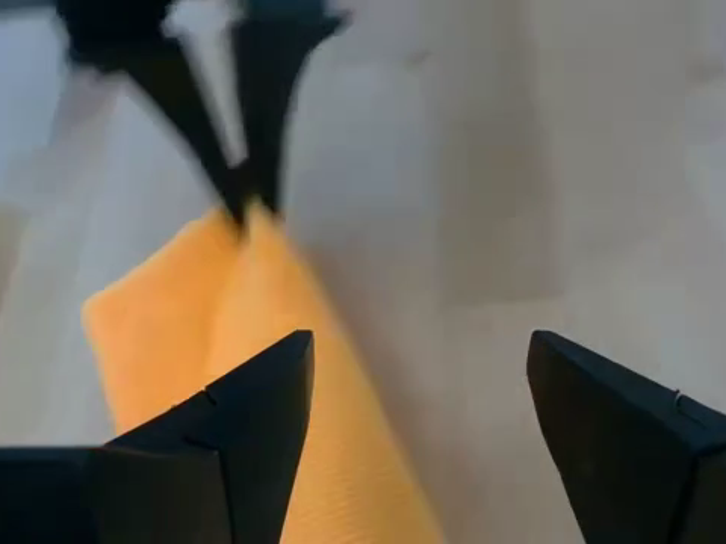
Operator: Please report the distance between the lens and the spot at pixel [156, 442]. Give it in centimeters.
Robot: approx. 6 centimetres
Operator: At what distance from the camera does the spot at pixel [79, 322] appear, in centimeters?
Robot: approx. 24 centimetres
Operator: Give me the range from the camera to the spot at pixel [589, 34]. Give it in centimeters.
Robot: approx. 21 centimetres
